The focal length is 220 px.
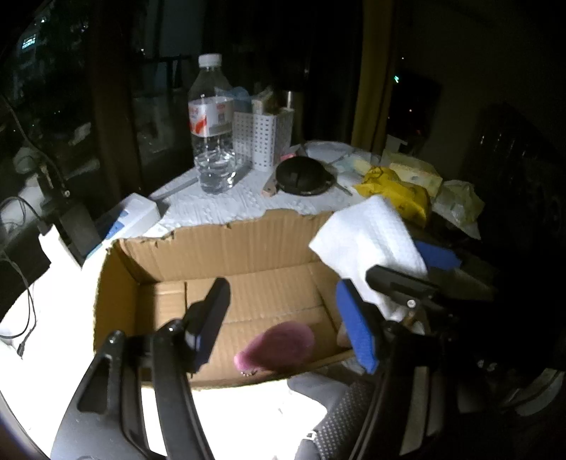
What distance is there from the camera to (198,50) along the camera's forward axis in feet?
1.017

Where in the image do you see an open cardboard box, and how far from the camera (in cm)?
(226, 244), 19.8 cm

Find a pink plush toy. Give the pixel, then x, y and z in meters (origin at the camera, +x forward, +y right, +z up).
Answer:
(276, 347), at (0.117, -0.003, -0.073)

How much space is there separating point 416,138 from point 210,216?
1.358 m

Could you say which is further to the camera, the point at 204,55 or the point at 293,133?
the point at 293,133

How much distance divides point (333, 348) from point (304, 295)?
0.064m

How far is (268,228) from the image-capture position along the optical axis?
0.201 m

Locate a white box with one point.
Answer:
(131,216)

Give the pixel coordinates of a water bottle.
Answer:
(212,127)

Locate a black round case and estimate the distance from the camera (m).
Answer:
(304, 175), 0.335 m

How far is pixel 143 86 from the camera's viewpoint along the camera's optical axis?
26.2 cm

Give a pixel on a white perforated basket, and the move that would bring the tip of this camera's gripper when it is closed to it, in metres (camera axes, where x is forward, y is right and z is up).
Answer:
[262, 138], offset (0.244, -0.035, 0.199)

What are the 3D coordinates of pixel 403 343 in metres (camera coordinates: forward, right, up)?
(0.063, 0.046, -0.044)

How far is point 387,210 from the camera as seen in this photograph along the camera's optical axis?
160 millimetres

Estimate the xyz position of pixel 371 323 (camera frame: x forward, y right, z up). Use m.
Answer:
(0.079, 0.038, -0.040)

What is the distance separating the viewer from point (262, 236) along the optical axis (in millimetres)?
204

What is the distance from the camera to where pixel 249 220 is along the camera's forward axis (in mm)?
193

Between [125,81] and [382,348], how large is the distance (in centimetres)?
43.5

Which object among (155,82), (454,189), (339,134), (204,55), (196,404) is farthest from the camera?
(339,134)

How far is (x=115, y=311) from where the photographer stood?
13.3 cm

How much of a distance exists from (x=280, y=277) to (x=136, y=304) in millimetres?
159

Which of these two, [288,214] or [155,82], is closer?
[288,214]

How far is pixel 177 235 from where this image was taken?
0.579 feet
